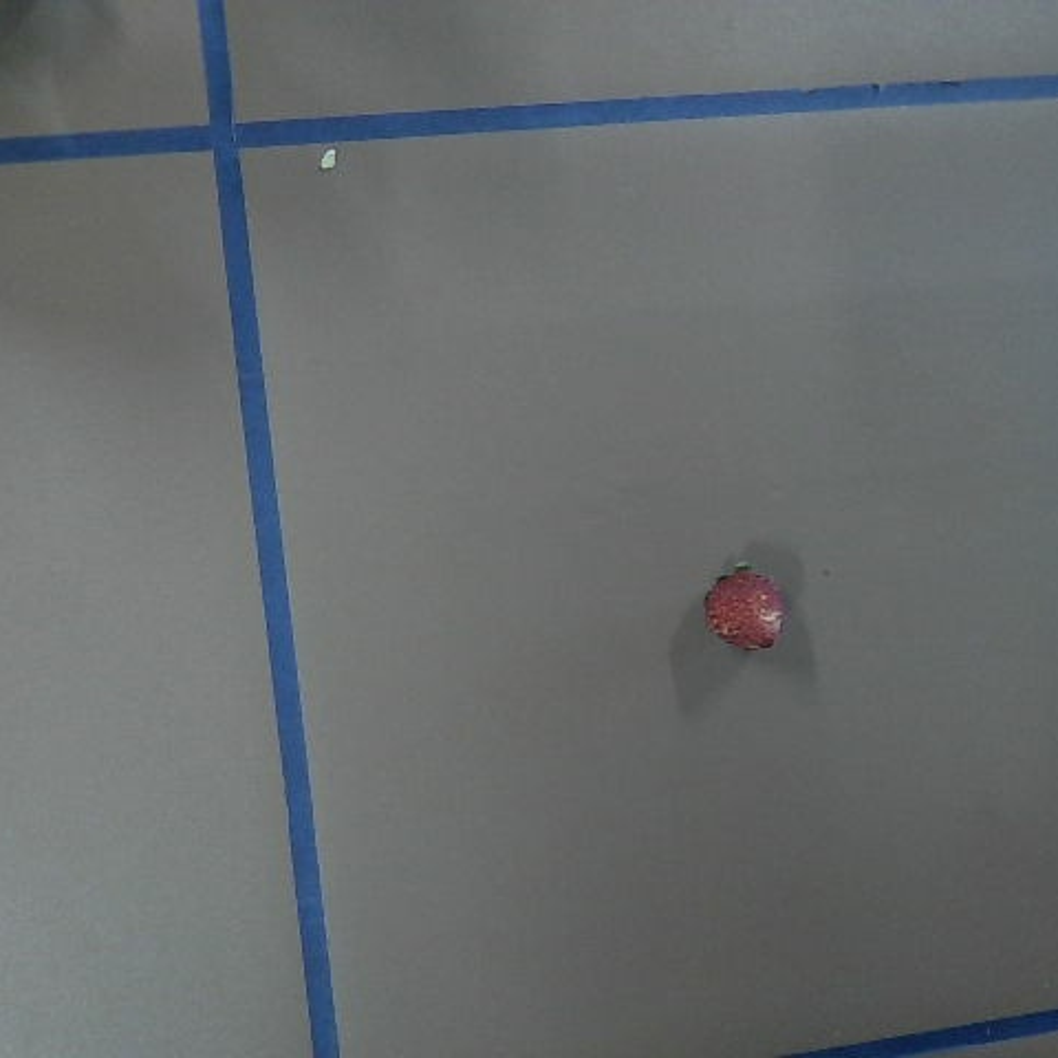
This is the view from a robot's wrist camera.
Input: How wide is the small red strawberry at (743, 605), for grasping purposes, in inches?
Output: Probably around 1.2 in.
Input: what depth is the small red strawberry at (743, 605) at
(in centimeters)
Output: Approximately 39.2 cm.
